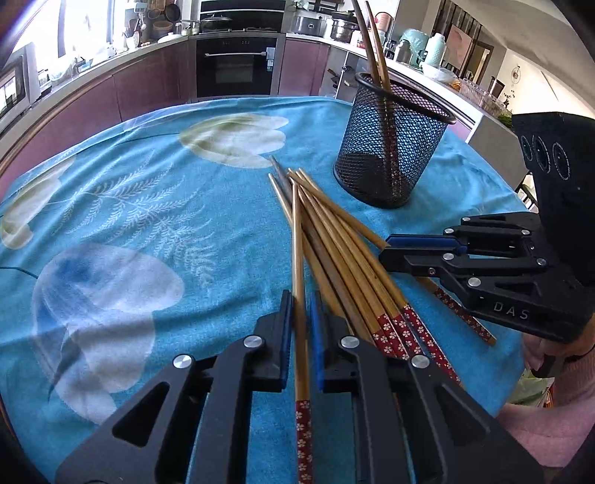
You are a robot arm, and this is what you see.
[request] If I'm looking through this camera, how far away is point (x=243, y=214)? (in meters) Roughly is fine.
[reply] 0.16m
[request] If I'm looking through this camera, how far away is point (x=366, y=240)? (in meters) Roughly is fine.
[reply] 0.16m
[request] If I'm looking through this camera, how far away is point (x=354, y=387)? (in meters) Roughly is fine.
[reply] 0.07m
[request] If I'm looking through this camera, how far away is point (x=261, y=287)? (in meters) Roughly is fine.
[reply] 0.13m
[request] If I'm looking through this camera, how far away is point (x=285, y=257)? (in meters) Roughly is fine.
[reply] 0.15m
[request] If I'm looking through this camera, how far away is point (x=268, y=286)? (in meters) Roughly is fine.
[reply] 0.13m
